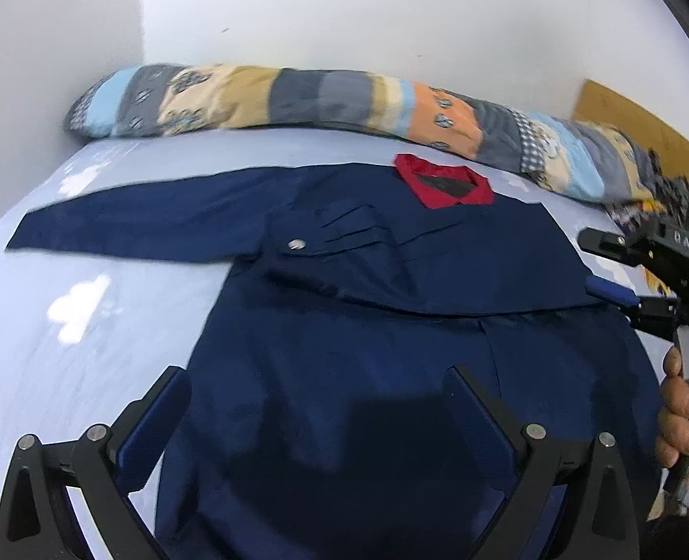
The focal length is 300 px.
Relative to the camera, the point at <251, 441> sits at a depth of 16 centimetres.
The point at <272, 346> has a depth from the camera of 20 centimetres.
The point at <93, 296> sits 22 centimetres from the camera.
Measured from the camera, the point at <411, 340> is 23 centimetres away.
